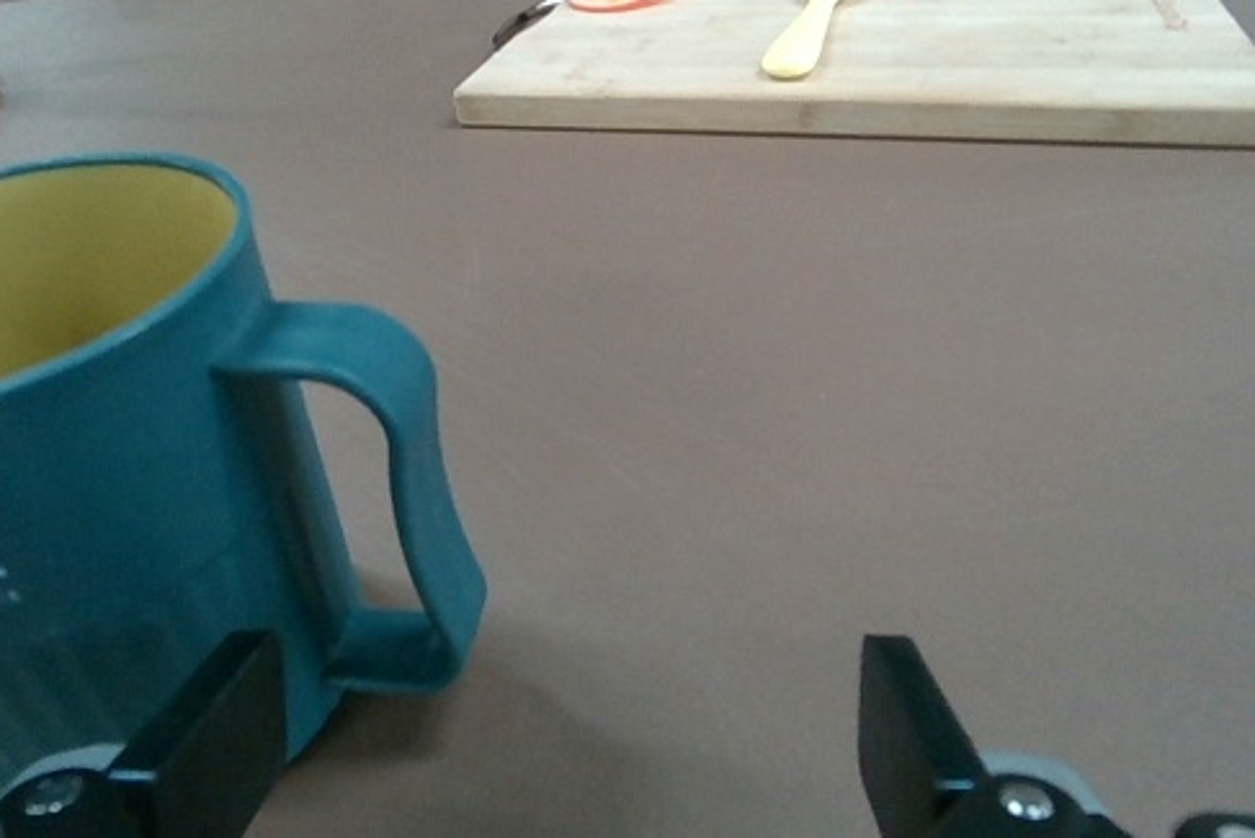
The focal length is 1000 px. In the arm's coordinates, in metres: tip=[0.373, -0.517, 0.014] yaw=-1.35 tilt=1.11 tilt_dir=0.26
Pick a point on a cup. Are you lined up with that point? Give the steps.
Cup: pixel (68, 486)
Going straight down, the gripper lands at: (587, 778)
Offset right in the image ≈ -0.060 m
Offset up in the image ≈ -0.007 m, after correcting for the viewing angle (in raw pixels, the point is above the landing spot)
Image right, in the arm's axes = (cos(yaw), sin(yaw)) = (cos(-1.35), sin(-1.35)) = (0.219, -0.976)
Image up, in the arm's axes = (-sin(yaw), cos(yaw)) = (0.976, 0.219)
Move = offset right · image right + offset up · image up = -0.060 · (0.219, -0.976) + (-0.007) · (0.976, 0.219) = (-0.020, 0.057) m
Goal = tip + move = (0.373, -0.517) + (-0.020, 0.057) = (0.353, -0.460) m
Length of the move = √((-0.020)² + 0.057²) = 0.060 m
Lined up (within 0.02 m)? 0.060 ≥ 0.02, so no
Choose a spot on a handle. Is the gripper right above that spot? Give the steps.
Handle: pixel (354, 349)
Going straight down, the gripper lands at: (587, 778)
Offset right in the image ≈ -0.026 m
Offset up in the image ≈ 0.017 m
Image right, in the arm's axes = (cos(yaw), sin(yaw)) = (cos(-1.35), sin(-1.35)) = (0.219, -0.976)
Image up, in the arm's axes = (-sin(yaw), cos(yaw)) = (0.976, 0.219)
Move = offset right · image right + offset up · image up = -0.026 · (0.219, -0.976) + 0.017 · (0.976, 0.219) = (0.011, 0.029) m
Goal = tip + move = (0.373, -0.517) + (0.011, 0.029) = (0.384, -0.488) m
Length of the move = √(0.011² + 0.029²) = 0.031 m
Lined up (within 0.02 m)? 0.031 ≥ 0.02, so no
